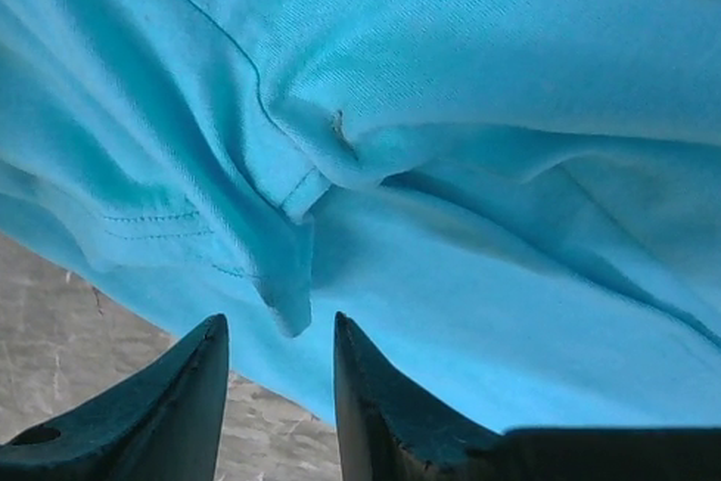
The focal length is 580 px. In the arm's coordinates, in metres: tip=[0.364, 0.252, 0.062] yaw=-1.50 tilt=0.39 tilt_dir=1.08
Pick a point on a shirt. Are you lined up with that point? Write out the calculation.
Shirt: at (479, 126)
Where the gripper would land: (309, 270)
Offset right in the picture: about 0.038 m
Offset up in the picture: about 0.045 m
Picture right, in the arm's axes = (cos(yaw), sin(yaw)) = (cos(-1.50), sin(-1.50)) = (0.071, -0.997)
Picture up, in the arm's axes = (-sin(yaw), cos(yaw)) = (0.997, 0.071)
Move = offset right * picture right + offset up * picture up = 0.038 * (0.071, -0.997) + 0.045 * (0.997, 0.071) = (0.048, -0.035) m
New position = tip + move = (0.364, 0.252) + (0.048, -0.035) = (0.412, 0.217) m
Distance to move = sqrt(0.048^2 + (-0.035)^2) = 0.059 m
Lined up (within 0.02 m)? 0.059 >= 0.02, so no
